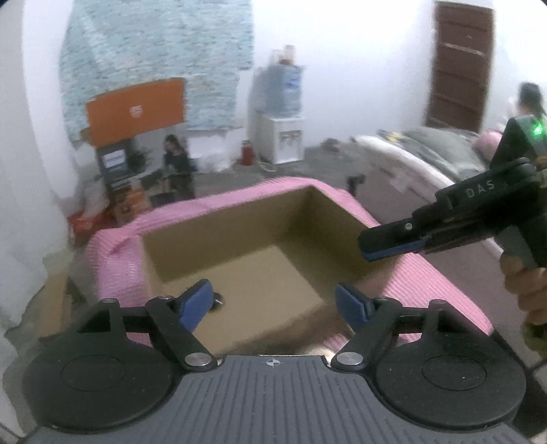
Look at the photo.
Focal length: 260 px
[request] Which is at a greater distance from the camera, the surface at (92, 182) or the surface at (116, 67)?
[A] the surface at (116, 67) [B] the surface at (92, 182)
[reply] B
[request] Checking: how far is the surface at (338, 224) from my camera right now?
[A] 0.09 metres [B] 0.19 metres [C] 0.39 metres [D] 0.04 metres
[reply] C
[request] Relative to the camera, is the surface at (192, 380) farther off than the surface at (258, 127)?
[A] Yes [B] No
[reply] B
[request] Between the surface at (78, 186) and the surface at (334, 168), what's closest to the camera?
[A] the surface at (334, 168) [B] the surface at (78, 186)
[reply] B
